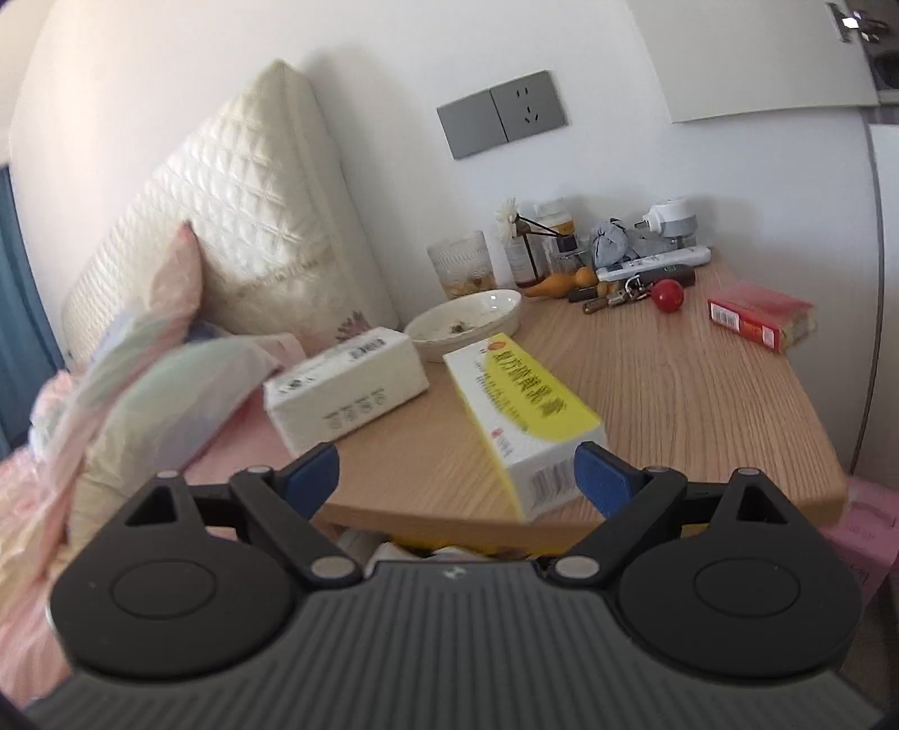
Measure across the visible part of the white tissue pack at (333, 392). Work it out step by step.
Actual size ≈ 13.4 cm
Endpoints: (273, 423), (416, 351)
Apparent size = √((416 - 273)² + (423 - 351)²) = 160 px
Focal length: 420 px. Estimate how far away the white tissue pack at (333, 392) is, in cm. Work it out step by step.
Depth = focal length × actual size / apparent size = 420 × 13.4 / 160 = 35.2 cm
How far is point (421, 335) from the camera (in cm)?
47.8
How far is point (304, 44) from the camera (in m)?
0.550
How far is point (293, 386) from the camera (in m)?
0.327
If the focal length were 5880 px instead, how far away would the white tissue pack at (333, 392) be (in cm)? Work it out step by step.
Depth = focal length × actual size / apparent size = 5880 × 13.4 / 160 = 492.4 cm
